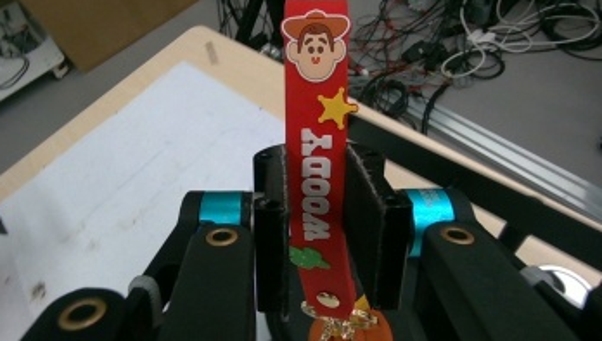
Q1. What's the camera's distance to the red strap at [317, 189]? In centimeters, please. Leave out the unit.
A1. 10.0

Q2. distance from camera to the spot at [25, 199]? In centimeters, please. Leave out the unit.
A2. 48.9

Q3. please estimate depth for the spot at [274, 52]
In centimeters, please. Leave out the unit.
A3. 148.1

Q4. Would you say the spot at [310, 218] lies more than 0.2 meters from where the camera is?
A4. No.

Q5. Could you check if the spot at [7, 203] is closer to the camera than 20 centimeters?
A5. No.

